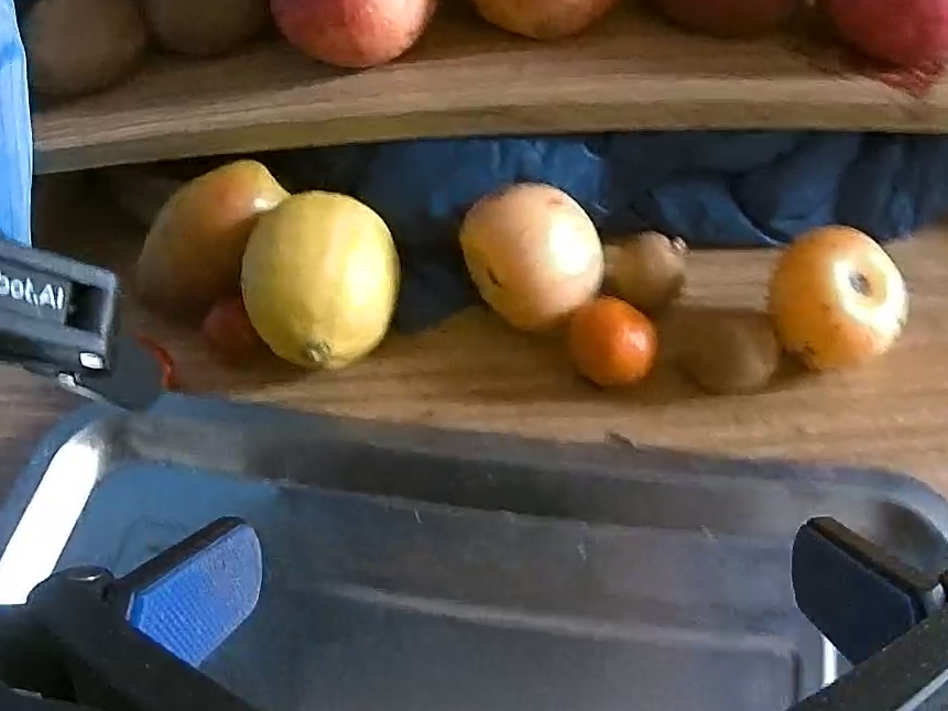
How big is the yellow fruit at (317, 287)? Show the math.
True size ≈ 5.9 cm
Edges: (302, 365), (336, 194)
Size in pixels = √((336 - 302)² + (365 - 194)²) = 174 px
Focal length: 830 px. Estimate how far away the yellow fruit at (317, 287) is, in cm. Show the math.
Distance from the camera = focal length × true size / size in pixels = 830 × 5.9 / 174 = 28.1 cm
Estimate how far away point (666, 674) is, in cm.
20.3
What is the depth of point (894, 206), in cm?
30.4
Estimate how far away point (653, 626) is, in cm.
21.3
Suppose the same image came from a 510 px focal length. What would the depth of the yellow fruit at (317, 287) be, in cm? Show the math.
Distance from the camera = focal length × true size / size in pixels = 510 × 5.9 / 174 = 17.3 cm
